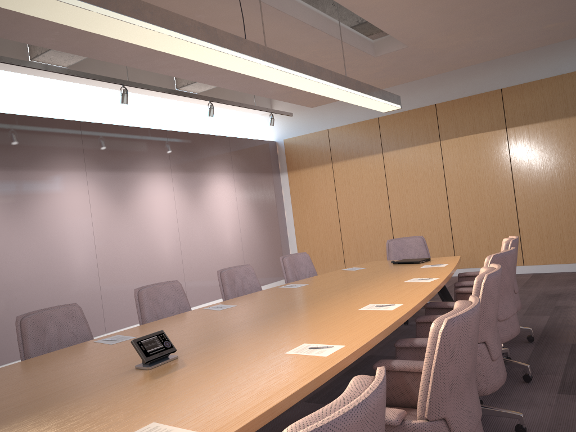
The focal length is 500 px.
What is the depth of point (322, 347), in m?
2.312
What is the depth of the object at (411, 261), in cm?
524.0
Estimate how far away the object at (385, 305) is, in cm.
310.9
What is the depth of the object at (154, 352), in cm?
242.4
